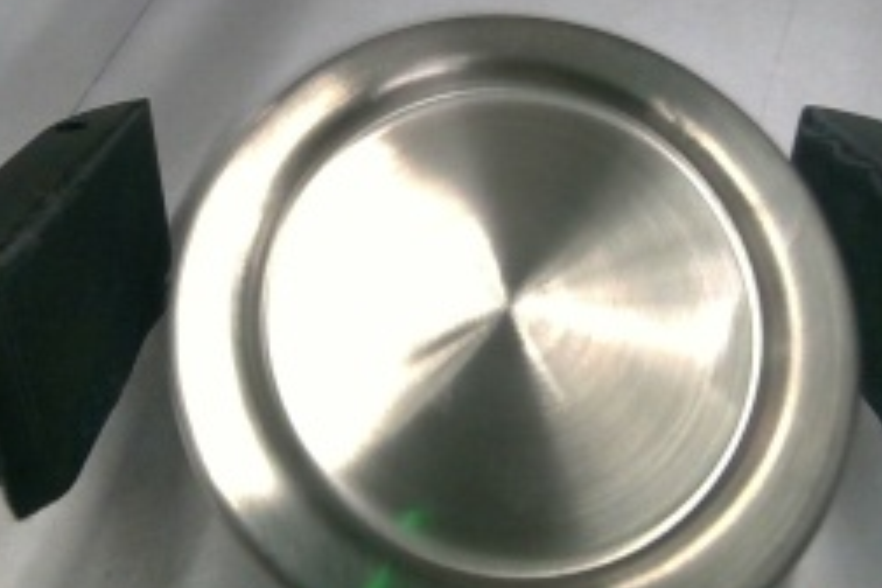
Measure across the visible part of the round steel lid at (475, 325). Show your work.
Real size: about 6.4 cm
Opposite edges: (176, 325), (848, 325)
Size in the image = 848 - 176 = 672 px
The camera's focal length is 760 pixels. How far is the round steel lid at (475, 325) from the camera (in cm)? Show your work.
Distance = focal length * real size / size in the image = 760 * 6.4 / 672 = 7.2 cm
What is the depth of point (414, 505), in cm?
7.2
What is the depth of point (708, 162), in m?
0.082
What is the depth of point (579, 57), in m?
0.088
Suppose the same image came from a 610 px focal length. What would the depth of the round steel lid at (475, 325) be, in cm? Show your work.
Distance = focal length * real size / size in the image = 610 * 6.4 / 672 = 5.8 cm
